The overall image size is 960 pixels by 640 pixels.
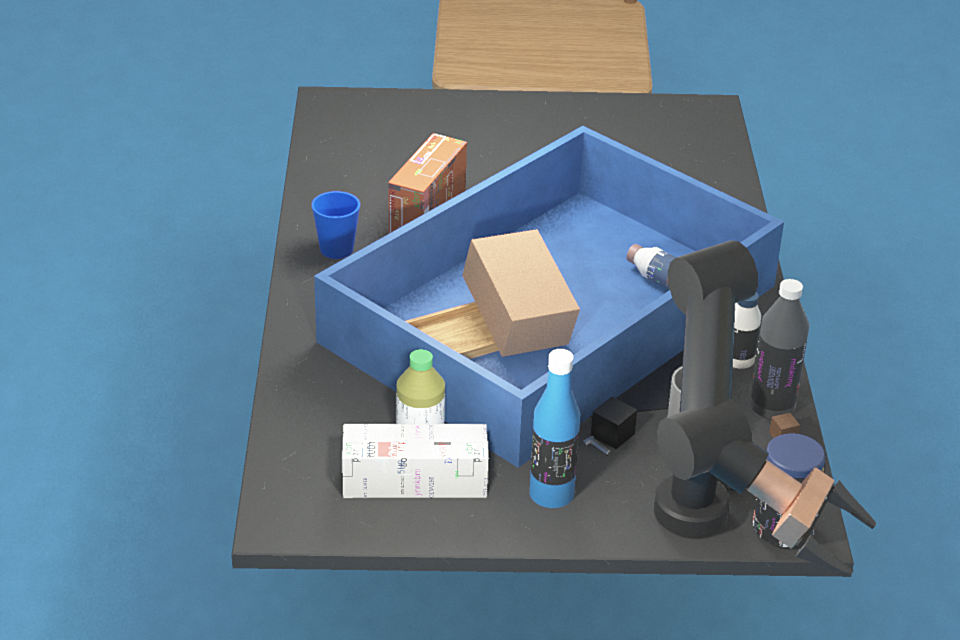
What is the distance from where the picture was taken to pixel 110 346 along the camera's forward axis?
3651mm

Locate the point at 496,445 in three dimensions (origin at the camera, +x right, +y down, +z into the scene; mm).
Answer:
(23, 172, 2494)

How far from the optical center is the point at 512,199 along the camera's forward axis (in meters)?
2.895

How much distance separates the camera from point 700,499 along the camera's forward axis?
2363 mm

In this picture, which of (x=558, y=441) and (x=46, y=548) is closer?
(x=558, y=441)

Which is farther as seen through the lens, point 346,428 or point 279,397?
point 279,397

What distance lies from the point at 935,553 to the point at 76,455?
157.3 cm

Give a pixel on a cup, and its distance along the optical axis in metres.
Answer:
[336, 223], 2.816 metres

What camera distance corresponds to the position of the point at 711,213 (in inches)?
112.13

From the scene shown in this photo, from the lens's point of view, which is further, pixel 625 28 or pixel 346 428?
pixel 625 28

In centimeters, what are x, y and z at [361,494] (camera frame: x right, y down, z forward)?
(-15.7, 23.2, 241.9)

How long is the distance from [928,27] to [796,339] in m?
2.611

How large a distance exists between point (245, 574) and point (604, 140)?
0.969 m

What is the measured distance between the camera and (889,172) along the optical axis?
426.6 cm

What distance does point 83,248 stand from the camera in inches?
154.48

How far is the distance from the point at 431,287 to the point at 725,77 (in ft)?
6.601

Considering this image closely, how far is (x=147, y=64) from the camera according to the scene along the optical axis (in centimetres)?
458.0

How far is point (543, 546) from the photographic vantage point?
2359mm
